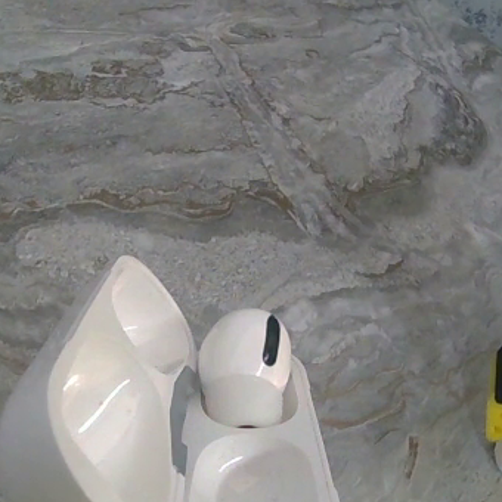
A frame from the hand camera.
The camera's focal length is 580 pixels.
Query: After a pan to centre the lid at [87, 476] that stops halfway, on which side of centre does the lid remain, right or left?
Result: left
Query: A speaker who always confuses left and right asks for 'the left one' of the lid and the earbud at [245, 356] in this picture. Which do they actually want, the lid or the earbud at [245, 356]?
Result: the earbud
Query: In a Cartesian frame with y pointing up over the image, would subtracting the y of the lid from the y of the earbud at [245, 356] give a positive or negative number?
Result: positive
